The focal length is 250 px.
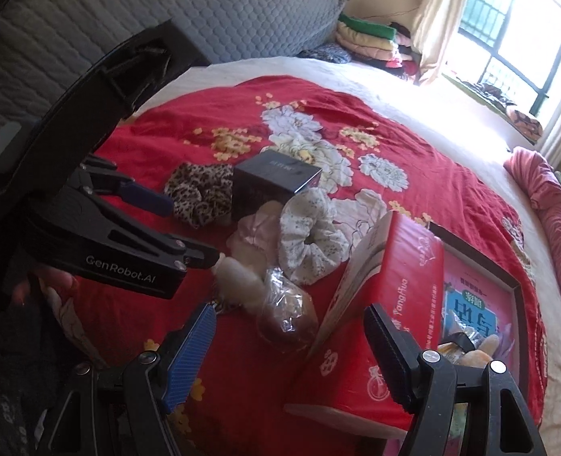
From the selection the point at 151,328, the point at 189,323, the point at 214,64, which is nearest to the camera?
the point at 189,323

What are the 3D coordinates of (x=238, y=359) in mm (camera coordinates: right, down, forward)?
(-36, 107, 181)

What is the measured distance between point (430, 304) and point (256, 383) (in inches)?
5.85

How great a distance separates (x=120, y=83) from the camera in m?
0.067

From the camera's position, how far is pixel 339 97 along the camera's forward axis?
0.607 metres

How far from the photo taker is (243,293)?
201 millimetres

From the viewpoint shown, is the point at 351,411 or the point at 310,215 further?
the point at 310,215

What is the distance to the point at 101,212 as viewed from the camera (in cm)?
10.3

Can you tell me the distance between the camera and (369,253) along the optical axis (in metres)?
0.188

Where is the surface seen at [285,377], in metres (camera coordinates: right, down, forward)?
(0.003, 0.122, 0.177)

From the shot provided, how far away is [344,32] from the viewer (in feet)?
4.568

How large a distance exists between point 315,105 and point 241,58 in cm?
56.4

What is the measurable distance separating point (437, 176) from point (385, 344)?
52.9 centimetres

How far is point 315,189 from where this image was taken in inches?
9.57

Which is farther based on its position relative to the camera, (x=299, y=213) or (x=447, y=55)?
(x=447, y=55)

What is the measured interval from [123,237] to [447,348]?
0.268 metres

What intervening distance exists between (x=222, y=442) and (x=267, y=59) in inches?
44.98

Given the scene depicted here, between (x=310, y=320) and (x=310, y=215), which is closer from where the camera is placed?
(x=310, y=320)

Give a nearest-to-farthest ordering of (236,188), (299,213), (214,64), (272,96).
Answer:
(299,213), (236,188), (272,96), (214,64)

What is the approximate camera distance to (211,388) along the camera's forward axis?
6.42 inches

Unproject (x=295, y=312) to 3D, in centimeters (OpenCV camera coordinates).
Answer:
(1.1, 6.3, 17.8)

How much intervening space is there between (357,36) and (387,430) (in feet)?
6.801

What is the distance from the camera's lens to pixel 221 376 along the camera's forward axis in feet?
0.558
